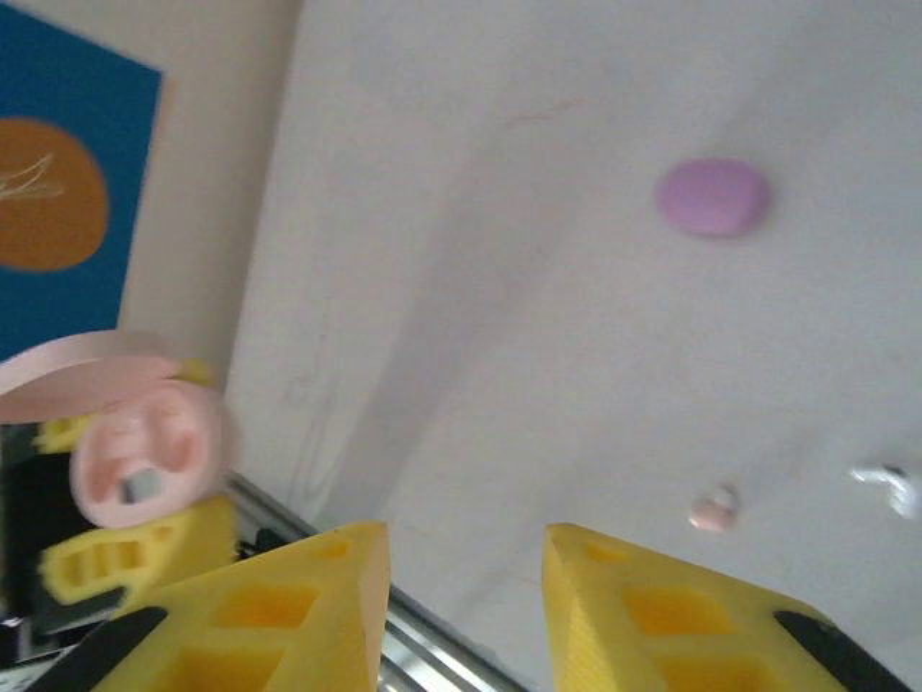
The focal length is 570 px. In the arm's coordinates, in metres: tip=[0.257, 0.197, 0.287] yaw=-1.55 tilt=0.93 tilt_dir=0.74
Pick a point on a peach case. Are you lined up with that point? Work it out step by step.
Peach case: pixel (162, 426)
Spot straight below the gripper: (808, 480)
Offset right in the picture ≈ -0.122 m
Offset up in the picture ≈ 0.023 m
Picture right, in the arm's axes = (cos(yaw), sin(yaw)) = (cos(-1.55), sin(-1.55)) = (0.021, -1.000)
Picture up, in the arm's axes = (-sin(yaw), cos(yaw)) = (1.000, 0.021)
Move = offset right * picture right + offset up * picture up = -0.122 * (0.021, -1.000) + 0.023 * (1.000, 0.021) = (0.020, 0.122) m
Goal = tip + move = (0.257, 0.197) + (0.020, 0.122) = (0.277, 0.319) m
Length of the move = sqrt(0.020^2 + 0.122^2) = 0.124 m
Lined up (within 0.02 m)? 0.124 >= 0.02, so no
